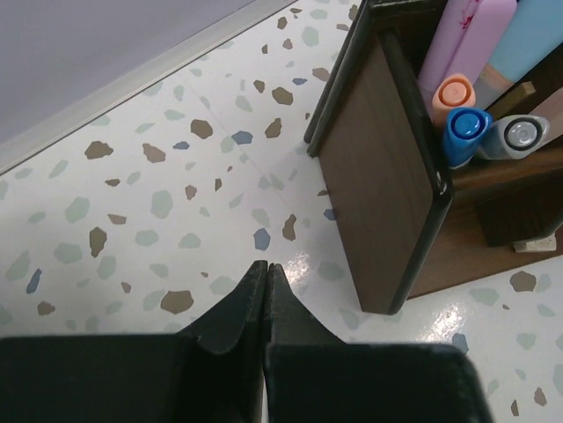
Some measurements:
> Going by depth from the camera, is the pink marker at <466, 35> the nearer one relative to the surface at <502, 250>? Answer yes or no.
Yes.
> Is it the case that the surface at <177, 236> is closer to the camera than the surface at <480, 85>? Answer yes or no.
No.
> What is the direct line distance between the surface at <502, 250> and the surface at <33, 102> in millimetres?
Approx. 344 mm.
> Estimate the camera's range to the surface at <491, 303>. (in millimetres)
Approx. 249 mm.
